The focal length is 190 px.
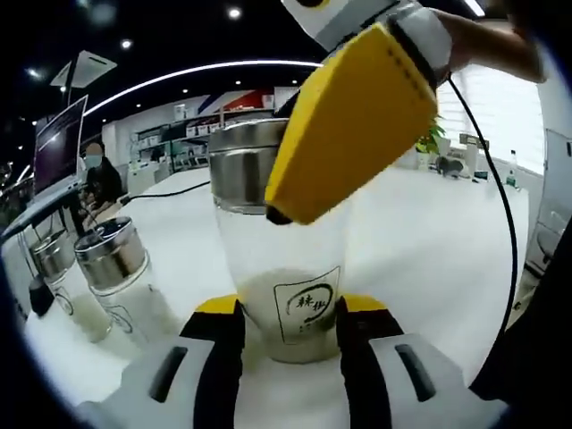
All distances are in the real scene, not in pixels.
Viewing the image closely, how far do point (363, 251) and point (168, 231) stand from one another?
0.993ft

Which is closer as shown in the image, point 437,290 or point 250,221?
point 250,221

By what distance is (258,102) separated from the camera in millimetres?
4443

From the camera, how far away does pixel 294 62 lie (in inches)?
128.25

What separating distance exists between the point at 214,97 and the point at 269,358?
217.58 inches

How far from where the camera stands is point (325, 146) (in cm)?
4.3

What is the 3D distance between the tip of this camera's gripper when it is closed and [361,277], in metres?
0.08

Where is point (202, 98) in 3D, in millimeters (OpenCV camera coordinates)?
(-2463, -3120, 4031)

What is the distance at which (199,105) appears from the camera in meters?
4.03

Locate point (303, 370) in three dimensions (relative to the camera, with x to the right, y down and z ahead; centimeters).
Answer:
(0.7, 9.4, 8.2)

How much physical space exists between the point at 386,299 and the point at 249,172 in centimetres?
14.6

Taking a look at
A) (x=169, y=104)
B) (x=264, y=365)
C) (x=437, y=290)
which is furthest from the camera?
(x=169, y=104)

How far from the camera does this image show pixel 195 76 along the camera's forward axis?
10.315 ft

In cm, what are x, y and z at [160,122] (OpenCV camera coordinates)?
(-355.0, -241.5, 370.7)

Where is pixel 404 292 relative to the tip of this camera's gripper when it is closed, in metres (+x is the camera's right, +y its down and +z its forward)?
(0.102, 0.020, 0.010)

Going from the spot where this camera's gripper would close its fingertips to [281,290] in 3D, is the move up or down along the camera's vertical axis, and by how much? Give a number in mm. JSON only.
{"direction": "up", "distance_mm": 19}

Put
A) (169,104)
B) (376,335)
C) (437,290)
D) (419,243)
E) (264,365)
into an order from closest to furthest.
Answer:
(376,335) → (264,365) → (437,290) → (419,243) → (169,104)

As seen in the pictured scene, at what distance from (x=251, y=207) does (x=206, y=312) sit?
6.4 cm

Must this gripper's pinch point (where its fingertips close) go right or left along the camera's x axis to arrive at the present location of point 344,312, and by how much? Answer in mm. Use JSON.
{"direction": "right", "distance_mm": 29}

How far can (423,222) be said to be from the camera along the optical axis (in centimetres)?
26.7

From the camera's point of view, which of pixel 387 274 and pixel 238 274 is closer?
pixel 238 274

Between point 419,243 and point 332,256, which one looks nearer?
point 332,256

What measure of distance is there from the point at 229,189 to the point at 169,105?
18.802 feet

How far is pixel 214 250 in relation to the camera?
21.8cm

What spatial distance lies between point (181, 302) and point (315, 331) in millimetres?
122

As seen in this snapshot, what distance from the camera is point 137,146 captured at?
267.2cm

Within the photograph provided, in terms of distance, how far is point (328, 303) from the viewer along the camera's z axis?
7.9 cm
